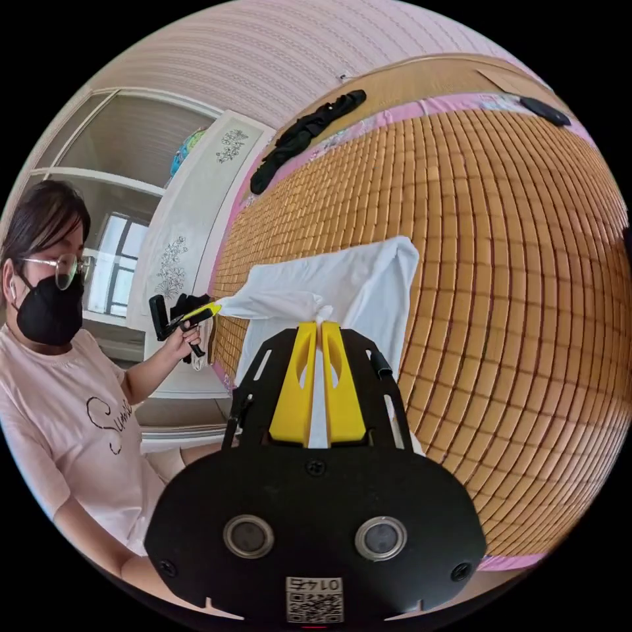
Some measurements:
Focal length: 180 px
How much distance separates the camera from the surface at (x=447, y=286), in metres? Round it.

It's roughly 0.19 m from the lens.

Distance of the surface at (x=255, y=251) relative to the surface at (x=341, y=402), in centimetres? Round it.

Just about 65 cm.

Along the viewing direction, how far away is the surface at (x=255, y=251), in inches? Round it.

The surface at (x=255, y=251) sits about 24 in away.

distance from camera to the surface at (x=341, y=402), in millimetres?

The camera is 69 mm from the surface at (x=341, y=402).

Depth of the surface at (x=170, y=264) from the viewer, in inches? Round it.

Roughly 35 in.

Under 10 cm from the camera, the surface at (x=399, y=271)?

No.

